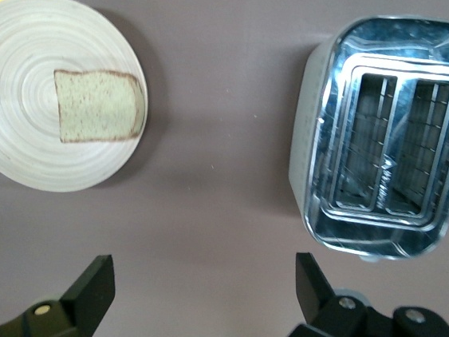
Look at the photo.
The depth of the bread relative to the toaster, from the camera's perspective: farther.
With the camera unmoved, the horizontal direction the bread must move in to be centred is right.
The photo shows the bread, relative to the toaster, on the left.
